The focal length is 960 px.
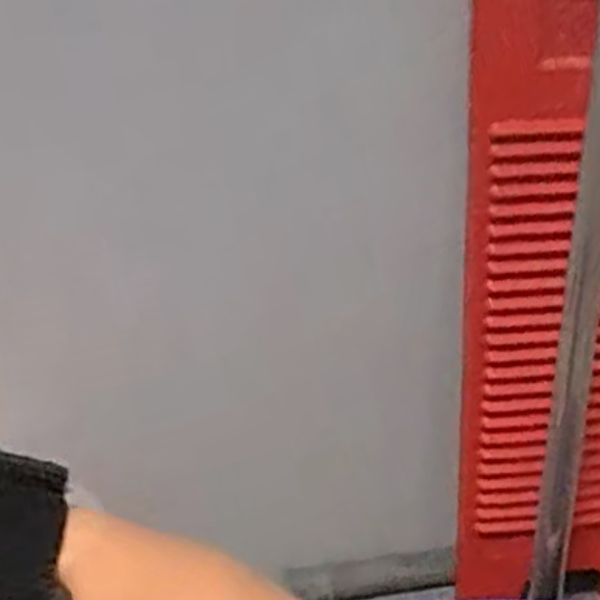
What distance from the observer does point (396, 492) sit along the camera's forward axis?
93.1 centimetres

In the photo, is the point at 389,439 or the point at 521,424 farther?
the point at 389,439

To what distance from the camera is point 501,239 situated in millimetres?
703

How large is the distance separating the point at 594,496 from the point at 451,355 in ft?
0.574

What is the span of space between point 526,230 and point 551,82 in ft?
0.350

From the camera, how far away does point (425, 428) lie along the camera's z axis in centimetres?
90.2

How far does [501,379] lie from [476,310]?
6.6 cm

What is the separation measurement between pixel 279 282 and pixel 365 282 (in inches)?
2.90

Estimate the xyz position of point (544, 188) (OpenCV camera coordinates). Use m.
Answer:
(0.179, -0.081, 0.689)

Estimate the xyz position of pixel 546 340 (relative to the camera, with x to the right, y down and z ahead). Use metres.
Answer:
(0.193, 0.032, 0.738)

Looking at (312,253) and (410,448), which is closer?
(312,253)

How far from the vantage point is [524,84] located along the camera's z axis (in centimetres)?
67.2

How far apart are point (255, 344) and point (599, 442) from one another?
0.304 meters

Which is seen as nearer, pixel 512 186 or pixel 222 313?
pixel 512 186

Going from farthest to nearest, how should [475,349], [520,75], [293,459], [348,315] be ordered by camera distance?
[293,459] > [348,315] > [475,349] > [520,75]

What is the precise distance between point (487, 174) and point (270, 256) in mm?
184

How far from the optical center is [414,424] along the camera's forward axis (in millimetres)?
899

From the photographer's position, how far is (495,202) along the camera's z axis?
692 millimetres

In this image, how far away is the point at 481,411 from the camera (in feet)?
2.527

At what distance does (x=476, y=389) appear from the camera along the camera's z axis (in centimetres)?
76.1

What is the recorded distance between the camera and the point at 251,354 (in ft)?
2.721

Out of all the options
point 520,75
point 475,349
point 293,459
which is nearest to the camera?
point 520,75

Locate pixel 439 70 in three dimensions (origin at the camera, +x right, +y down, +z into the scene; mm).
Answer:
(96, -157, 654)
